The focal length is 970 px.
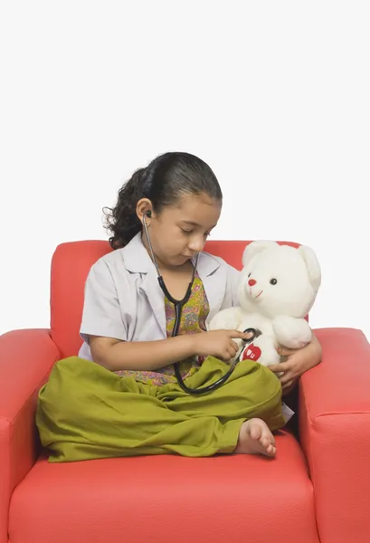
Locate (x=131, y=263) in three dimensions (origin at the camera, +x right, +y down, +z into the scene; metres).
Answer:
(-0.15, -0.02, 2.74)

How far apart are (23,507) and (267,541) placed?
0.56 meters

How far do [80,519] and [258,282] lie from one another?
31.1 inches

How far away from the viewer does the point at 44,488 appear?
2229 mm

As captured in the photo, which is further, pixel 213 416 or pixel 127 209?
pixel 127 209

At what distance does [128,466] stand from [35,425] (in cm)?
32

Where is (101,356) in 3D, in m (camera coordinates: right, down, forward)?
(-0.22, 0.23, 2.61)

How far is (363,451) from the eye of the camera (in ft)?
7.14

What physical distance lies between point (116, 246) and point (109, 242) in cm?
6

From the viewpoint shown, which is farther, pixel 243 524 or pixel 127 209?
pixel 127 209

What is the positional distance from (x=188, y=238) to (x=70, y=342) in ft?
1.78

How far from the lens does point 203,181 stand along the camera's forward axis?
2.62 meters

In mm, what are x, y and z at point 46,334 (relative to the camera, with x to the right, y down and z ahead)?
(-422, 192, 2949)

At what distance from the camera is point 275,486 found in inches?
86.6

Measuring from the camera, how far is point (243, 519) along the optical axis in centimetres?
219

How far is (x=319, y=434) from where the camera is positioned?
2207mm

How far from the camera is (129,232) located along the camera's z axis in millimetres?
2879

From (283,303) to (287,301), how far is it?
11mm

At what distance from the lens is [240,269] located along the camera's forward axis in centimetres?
294

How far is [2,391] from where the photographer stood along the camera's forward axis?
239cm
